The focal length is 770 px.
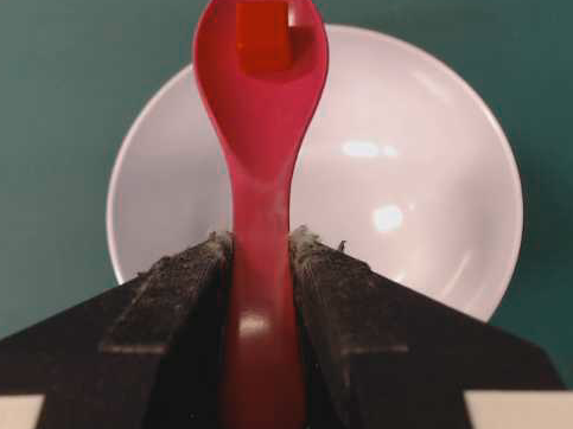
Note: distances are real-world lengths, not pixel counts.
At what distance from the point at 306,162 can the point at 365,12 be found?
0.331ft

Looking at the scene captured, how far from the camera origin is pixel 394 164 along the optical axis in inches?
13.53

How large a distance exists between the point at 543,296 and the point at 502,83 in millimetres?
110

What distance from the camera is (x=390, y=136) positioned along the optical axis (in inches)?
13.45

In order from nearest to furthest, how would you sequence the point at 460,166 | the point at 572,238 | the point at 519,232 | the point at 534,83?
the point at 519,232 → the point at 460,166 → the point at 572,238 → the point at 534,83

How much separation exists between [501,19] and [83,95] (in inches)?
8.56

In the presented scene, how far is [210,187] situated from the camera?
336 millimetres

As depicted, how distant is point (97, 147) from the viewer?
0.380 m

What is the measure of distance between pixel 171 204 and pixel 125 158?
1.21 inches

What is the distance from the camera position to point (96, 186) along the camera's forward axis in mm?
371

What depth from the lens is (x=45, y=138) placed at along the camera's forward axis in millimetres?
384

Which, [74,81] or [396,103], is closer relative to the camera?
[396,103]

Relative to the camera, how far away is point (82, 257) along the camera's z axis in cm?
35.6

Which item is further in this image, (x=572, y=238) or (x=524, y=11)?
(x=524, y=11)

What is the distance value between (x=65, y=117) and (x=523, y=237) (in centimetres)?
23.0

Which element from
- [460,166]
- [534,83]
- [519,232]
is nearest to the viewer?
[519,232]

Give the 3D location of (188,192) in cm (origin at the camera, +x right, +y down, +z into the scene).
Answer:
(-4.2, -0.9, 32.7)

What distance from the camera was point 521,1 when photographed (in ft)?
1.321

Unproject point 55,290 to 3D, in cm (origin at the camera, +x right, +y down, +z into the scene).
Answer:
(-10.6, 3.5, 35.0)

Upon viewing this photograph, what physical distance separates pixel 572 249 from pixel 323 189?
0.373 feet

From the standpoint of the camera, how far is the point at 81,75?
399 millimetres

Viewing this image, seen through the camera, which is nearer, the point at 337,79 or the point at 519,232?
the point at 519,232

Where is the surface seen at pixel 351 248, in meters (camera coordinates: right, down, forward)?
(0.028, 0.015, 0.337)
